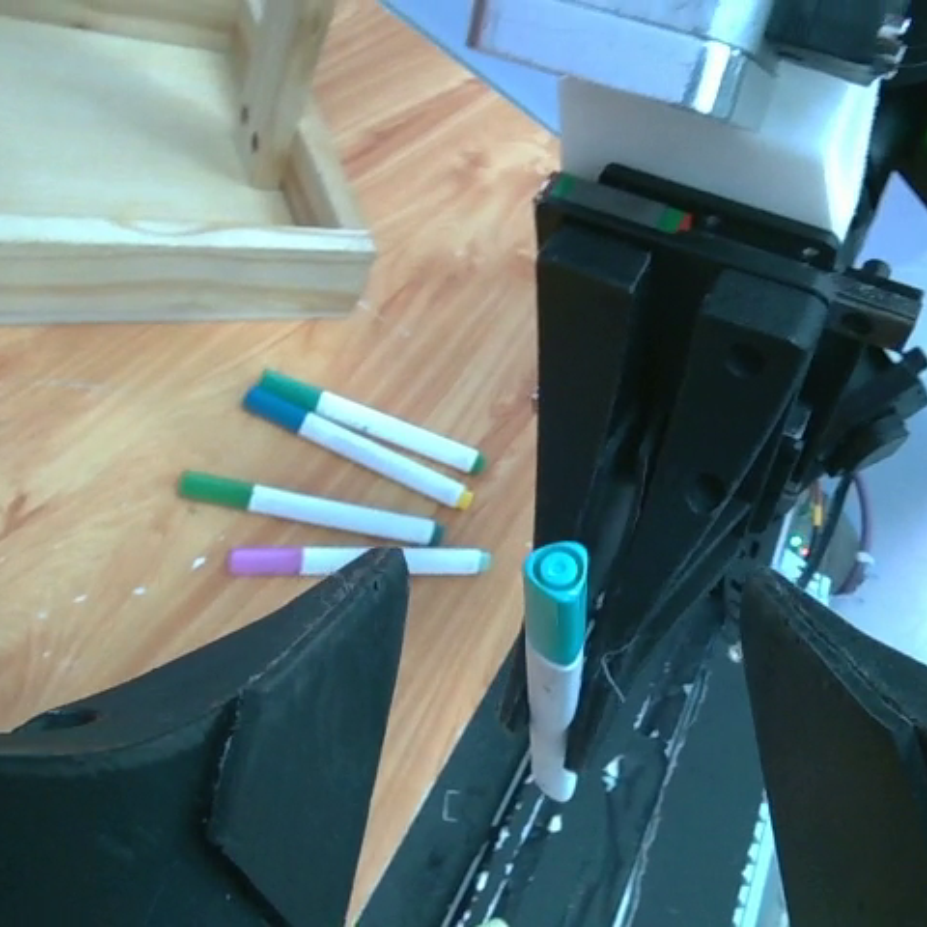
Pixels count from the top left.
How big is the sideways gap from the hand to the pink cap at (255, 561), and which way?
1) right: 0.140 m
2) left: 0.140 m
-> 2
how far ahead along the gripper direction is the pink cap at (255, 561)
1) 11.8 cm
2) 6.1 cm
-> 1
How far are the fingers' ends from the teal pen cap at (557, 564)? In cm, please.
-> 0.4 cm
